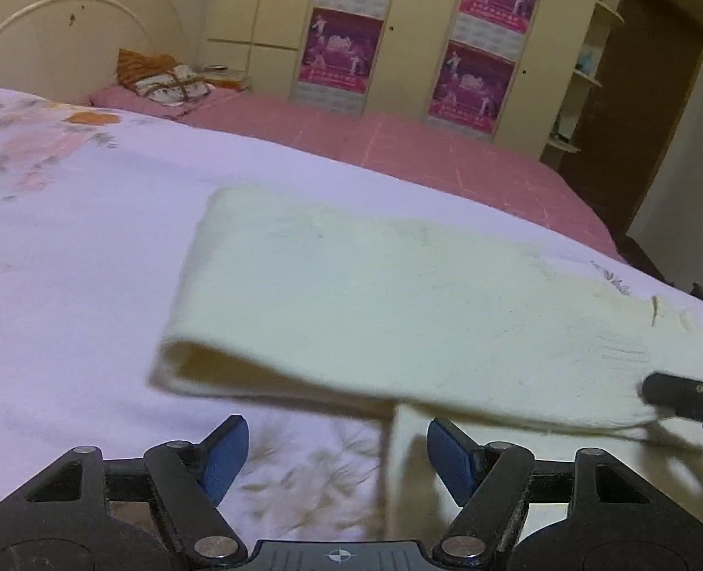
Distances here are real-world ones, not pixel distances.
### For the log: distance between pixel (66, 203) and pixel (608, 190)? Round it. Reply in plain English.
Just about 3.5 m.

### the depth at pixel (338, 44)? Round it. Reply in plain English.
Around 2.1 m.

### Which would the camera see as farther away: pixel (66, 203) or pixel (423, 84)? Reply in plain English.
Pixel (423, 84) is further away.

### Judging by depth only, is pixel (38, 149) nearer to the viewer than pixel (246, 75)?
Yes

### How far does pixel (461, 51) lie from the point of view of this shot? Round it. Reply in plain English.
I'd estimate 2.1 m.

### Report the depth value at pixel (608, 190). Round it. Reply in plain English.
Approximately 2.8 m.

